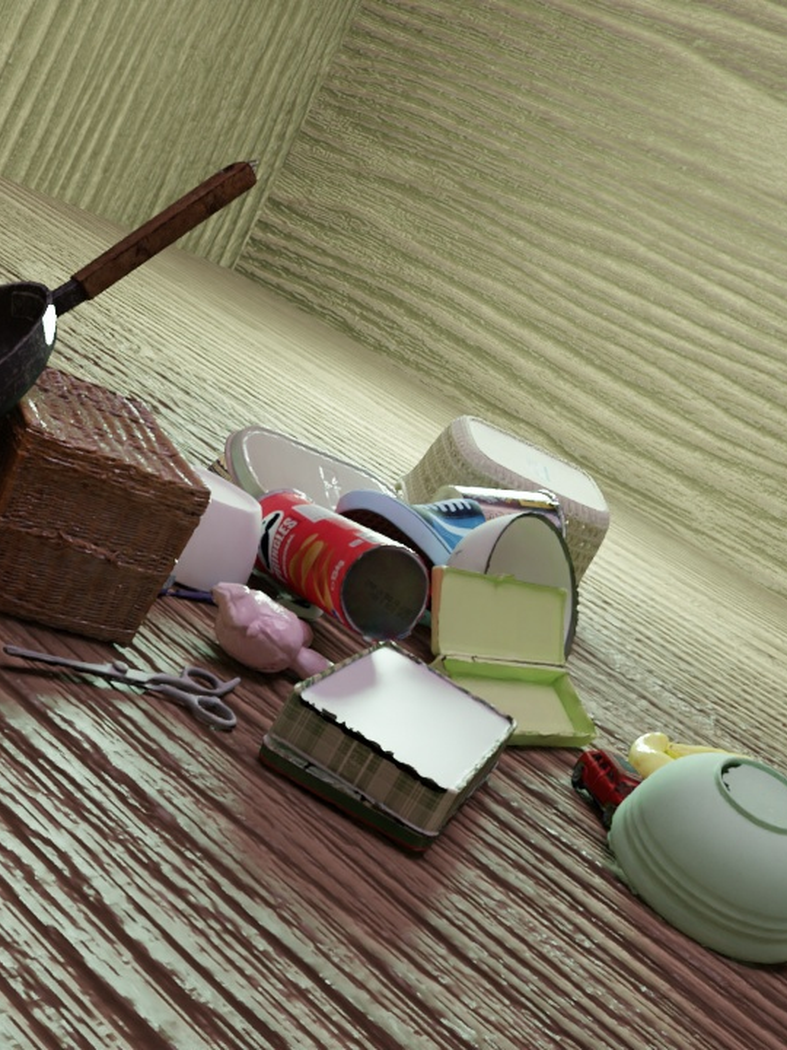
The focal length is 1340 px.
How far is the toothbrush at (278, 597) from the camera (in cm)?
97.7
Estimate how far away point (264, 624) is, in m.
0.860
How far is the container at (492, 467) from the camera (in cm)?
155.4
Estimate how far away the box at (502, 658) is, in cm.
103.3
